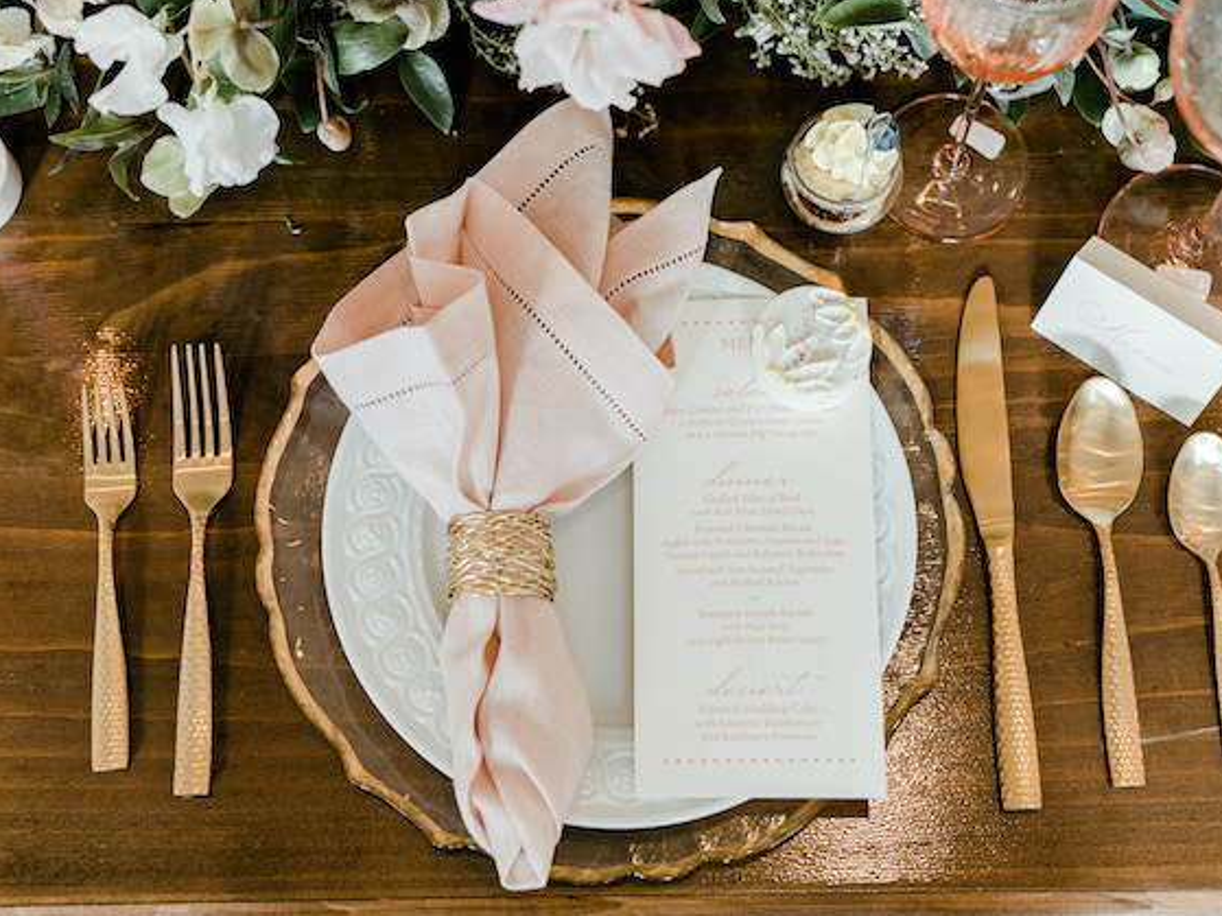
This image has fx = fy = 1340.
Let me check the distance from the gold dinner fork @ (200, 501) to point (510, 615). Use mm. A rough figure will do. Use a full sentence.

Point (510, 615) lies at a distance from the gold dinner fork @ (200, 501) of about 165 millimetres.

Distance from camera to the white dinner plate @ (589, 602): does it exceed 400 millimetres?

yes

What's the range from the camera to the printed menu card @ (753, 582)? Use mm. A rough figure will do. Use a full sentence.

The printed menu card @ (753, 582) is at a depth of 621 millimetres.

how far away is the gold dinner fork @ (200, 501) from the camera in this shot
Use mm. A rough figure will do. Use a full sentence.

The gold dinner fork @ (200, 501) lies at roughly 636 millimetres from the camera.

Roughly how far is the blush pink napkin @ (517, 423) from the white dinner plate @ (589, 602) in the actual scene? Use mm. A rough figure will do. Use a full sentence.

The estimated distance from the white dinner plate @ (589, 602) to the blush pink napkin @ (517, 423) is 92 millimetres.

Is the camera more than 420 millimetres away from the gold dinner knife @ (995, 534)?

yes

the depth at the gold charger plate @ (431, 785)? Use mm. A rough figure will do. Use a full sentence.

The gold charger plate @ (431, 785) appears at a camera distance of 603 millimetres.

